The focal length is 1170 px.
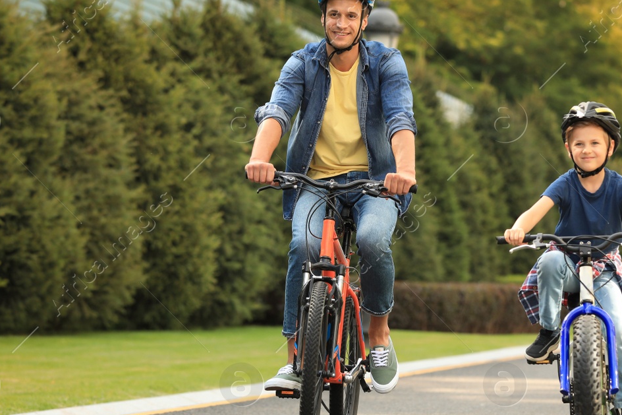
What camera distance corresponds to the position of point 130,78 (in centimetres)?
1790

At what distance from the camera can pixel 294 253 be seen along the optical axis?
615 centimetres

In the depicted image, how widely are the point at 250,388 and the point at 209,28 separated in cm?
1140

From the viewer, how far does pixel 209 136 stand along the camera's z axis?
62.7 ft

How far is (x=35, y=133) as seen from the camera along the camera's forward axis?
15.1 meters

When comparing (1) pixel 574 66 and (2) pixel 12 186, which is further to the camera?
(1) pixel 574 66

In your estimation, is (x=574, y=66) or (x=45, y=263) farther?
(x=574, y=66)

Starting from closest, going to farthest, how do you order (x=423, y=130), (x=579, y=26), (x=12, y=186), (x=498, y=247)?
1. (x=12, y=186)
2. (x=423, y=130)
3. (x=498, y=247)
4. (x=579, y=26)

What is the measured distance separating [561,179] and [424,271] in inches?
747

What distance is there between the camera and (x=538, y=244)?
5808 millimetres

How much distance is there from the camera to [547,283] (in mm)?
6018

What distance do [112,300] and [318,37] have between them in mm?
13462

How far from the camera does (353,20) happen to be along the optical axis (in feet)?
20.8

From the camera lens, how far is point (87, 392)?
366 inches

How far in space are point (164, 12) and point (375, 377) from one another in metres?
14.9

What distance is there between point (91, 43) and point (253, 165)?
12.3 metres

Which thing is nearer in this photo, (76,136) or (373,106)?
(373,106)

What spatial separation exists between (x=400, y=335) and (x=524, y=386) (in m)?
8.47

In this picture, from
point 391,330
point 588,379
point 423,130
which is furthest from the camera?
point 423,130

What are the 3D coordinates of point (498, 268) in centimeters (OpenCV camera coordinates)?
(521, 170, 3229)

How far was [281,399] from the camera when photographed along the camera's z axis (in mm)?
9606

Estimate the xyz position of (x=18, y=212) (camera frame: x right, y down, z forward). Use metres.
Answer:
(-3.71, 0.06, 15.10)

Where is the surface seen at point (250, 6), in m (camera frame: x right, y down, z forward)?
(-1.42, -4.70, 27.84)
